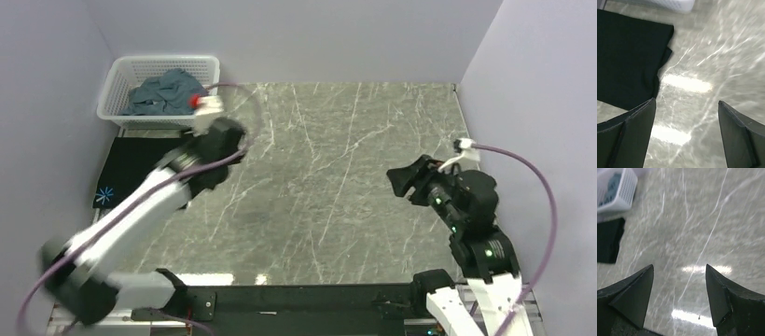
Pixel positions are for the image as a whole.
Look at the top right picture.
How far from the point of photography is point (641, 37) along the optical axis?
372 mm

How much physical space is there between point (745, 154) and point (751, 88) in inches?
11.32

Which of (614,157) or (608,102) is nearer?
(614,157)

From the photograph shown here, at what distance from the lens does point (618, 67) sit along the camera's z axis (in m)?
0.370

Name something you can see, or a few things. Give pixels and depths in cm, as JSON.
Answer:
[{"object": "marble table", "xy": [752, 52], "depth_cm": 33.6}, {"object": "black t-shirt", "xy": [620, 60], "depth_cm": 37.3}]

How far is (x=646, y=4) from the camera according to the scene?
0.382 metres

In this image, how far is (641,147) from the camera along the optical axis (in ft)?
0.368

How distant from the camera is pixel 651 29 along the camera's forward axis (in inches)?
14.59

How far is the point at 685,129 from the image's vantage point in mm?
342

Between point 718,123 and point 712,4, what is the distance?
30.8 centimetres

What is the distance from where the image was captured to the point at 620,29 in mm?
388

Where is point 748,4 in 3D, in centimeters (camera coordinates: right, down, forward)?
(17.3, -20.3, 35.5)

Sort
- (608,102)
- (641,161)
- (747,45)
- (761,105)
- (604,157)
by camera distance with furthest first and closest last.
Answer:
(608,102) → (747,45) → (761,105) → (641,161) → (604,157)

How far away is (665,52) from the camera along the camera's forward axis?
1.189 feet

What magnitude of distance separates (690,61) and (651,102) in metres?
0.243

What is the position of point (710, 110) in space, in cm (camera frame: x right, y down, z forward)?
(7.0, 6.4, 33.7)

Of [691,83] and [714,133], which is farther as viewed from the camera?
[691,83]
